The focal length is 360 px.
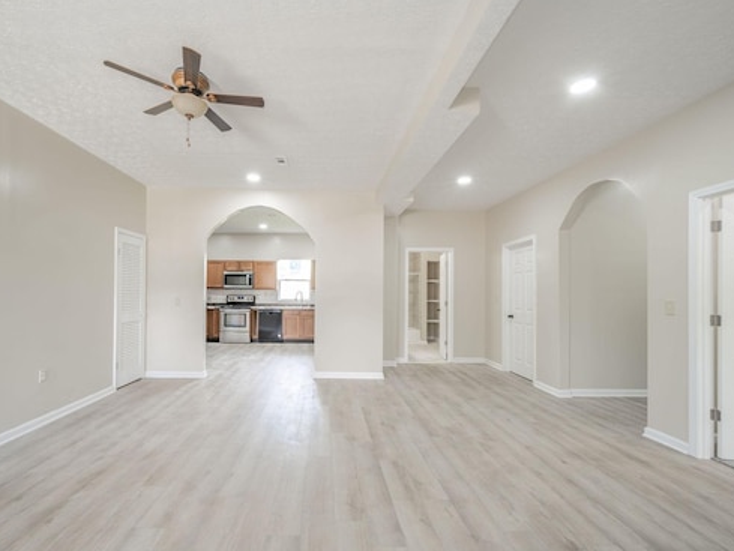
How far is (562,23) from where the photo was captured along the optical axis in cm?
204

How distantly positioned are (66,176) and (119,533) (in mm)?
3216

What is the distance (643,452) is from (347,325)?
3.23 metres

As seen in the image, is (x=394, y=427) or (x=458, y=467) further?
(x=394, y=427)

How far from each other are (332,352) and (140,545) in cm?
353

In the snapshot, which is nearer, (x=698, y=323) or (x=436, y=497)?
(x=436, y=497)

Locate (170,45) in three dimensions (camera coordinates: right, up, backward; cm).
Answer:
(-119, 138, -202)

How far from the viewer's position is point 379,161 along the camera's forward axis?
13.1ft

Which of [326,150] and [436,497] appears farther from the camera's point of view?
[326,150]

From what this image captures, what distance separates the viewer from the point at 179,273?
15.5 ft

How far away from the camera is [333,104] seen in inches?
108

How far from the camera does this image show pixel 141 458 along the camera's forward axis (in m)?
2.38

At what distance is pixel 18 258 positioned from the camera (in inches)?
101

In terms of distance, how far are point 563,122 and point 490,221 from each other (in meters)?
3.28

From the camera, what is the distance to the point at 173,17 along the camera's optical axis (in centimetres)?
181

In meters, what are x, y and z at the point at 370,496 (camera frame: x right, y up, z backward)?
(0.00, -1.33, -2.13)

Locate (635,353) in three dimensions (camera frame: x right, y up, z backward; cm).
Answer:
(319, -95, -476)

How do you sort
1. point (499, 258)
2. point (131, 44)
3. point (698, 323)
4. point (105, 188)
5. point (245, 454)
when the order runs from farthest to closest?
point (499, 258) → point (105, 188) → point (698, 323) → point (245, 454) → point (131, 44)

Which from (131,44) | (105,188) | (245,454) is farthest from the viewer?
(105,188)

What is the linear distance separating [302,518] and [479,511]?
0.99m

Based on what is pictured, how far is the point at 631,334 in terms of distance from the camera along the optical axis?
4.75 metres

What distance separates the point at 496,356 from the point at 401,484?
14.3 ft

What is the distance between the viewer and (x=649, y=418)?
11.3 feet
